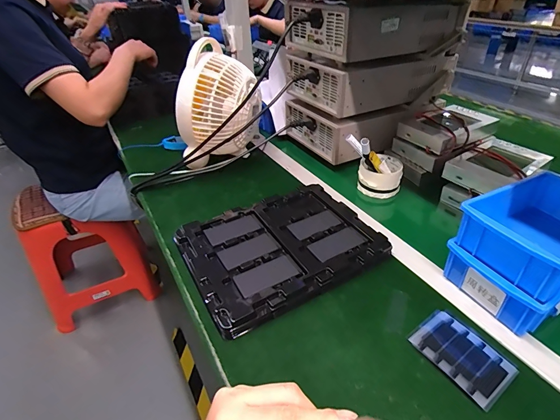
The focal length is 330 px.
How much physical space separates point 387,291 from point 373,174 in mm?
253

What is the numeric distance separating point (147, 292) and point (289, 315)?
1.06m

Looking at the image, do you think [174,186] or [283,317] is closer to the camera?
[283,317]

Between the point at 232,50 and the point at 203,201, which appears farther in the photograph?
the point at 232,50

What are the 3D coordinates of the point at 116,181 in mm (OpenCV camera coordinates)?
(-493, -87, 1045)

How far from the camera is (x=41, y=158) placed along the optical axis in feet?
3.15

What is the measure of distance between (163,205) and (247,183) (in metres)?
0.17

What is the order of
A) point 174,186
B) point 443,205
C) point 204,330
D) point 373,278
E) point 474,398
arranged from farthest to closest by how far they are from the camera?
point 174,186 > point 443,205 > point 373,278 > point 204,330 > point 474,398

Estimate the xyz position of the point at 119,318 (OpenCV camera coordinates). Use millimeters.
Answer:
(-668, 459, 1448)

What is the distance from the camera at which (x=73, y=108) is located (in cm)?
79.4

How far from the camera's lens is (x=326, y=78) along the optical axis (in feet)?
2.24

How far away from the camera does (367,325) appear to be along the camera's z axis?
0.41 meters

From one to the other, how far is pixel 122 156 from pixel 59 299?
724 mm

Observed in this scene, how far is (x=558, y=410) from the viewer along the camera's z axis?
31.9cm

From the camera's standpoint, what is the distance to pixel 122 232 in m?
1.28

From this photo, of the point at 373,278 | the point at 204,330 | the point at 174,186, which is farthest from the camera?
the point at 174,186

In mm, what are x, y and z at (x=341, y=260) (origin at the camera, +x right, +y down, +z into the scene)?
(90, 73, 473)

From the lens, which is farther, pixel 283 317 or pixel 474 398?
pixel 283 317

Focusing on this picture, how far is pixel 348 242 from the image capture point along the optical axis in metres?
0.51

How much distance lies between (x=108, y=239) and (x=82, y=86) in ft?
1.83

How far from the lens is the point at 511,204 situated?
465 mm

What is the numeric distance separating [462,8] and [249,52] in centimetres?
48.4

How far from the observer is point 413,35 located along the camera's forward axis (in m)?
0.66
